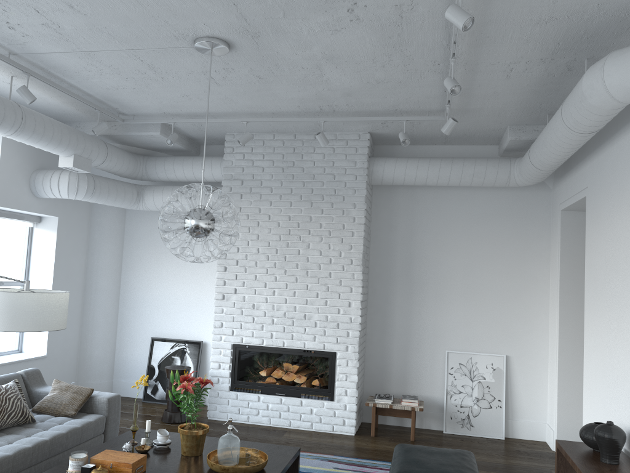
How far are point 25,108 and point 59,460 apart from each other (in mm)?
2943

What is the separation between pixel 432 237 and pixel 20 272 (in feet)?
127

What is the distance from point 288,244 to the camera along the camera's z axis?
6.00 metres

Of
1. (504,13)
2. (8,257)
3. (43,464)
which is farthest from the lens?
(8,257)

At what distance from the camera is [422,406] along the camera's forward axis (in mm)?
5694

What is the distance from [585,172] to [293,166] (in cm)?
293

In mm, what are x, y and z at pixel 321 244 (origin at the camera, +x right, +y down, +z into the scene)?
(70, 84, 5929)

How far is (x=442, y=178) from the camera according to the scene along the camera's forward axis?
5.86m

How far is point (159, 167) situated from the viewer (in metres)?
6.53

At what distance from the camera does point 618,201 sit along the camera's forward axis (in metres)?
3.88

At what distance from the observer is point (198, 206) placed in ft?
11.5

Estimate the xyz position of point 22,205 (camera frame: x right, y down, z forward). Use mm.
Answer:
(-3073, -326, 5732)

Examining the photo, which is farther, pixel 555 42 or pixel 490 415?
pixel 490 415

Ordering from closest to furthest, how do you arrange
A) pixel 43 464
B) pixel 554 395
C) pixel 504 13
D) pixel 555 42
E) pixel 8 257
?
pixel 504 13 → pixel 555 42 → pixel 43 464 → pixel 554 395 → pixel 8 257

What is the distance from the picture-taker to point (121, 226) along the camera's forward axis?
703cm

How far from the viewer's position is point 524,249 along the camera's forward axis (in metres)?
6.06

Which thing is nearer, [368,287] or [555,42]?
[555,42]

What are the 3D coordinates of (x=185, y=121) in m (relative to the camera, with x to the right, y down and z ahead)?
(-1.33, -1.18, 5.61)

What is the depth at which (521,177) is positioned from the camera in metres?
5.59

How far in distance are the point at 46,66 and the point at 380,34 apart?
9.09 feet

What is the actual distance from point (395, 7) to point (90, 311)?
535cm

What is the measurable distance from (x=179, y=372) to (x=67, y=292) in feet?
9.94

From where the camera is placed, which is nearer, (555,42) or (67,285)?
(555,42)
